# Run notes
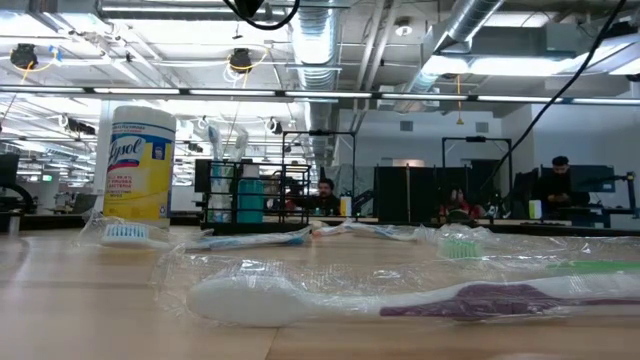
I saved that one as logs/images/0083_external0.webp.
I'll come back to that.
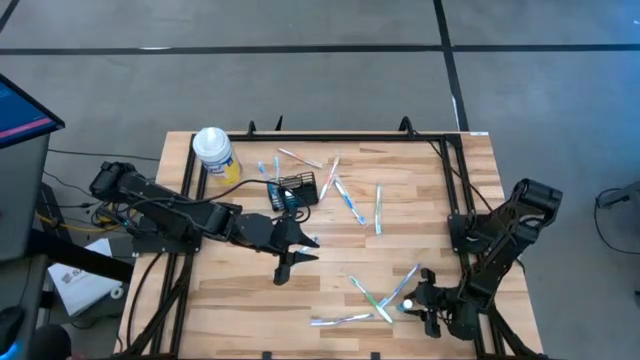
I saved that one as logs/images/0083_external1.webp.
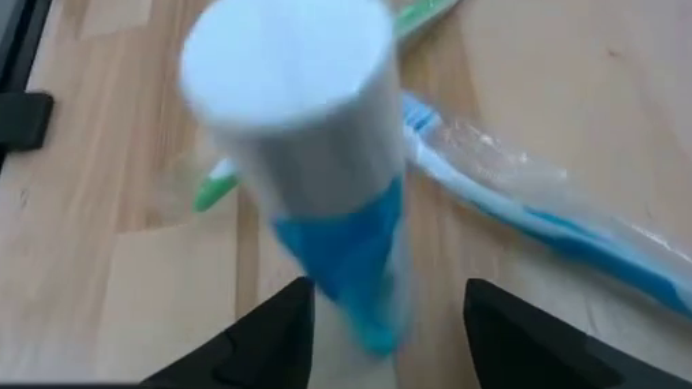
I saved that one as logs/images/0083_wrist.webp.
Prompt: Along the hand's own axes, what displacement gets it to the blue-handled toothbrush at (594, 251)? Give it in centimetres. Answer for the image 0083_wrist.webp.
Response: right 4.9 centimetres, then up 1.1 centimetres, then forward 0.2 centimetres

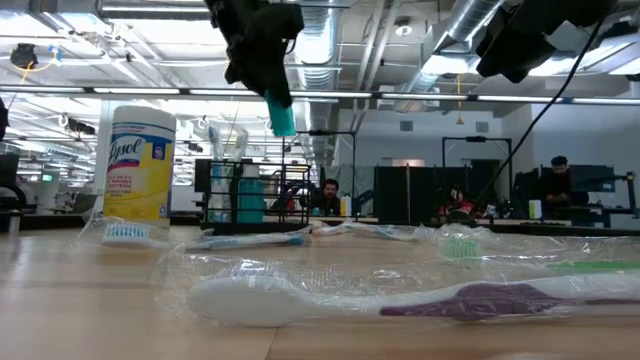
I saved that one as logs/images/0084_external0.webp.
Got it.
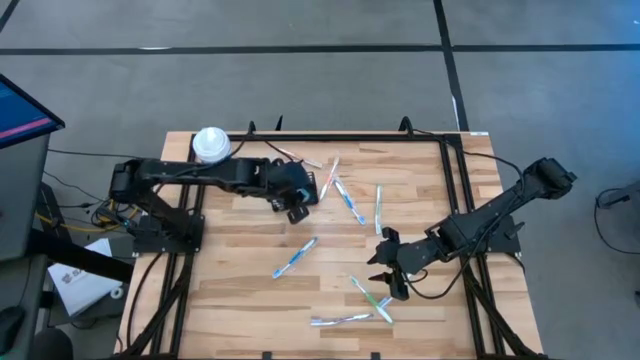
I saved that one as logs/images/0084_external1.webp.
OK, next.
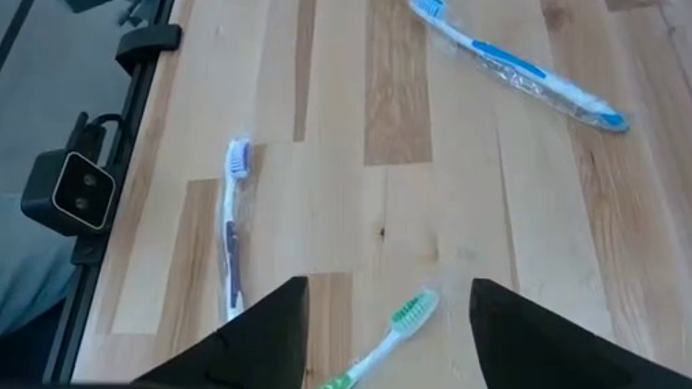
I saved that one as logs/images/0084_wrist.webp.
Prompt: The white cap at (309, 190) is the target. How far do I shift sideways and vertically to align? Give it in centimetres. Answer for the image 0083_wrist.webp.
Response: left 1.5 centimetres, then up 4.1 centimetres

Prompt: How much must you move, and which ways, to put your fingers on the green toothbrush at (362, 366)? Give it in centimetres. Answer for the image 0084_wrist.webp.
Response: left 0.4 centimetres, then down 10.3 centimetres, then forward 10.3 centimetres

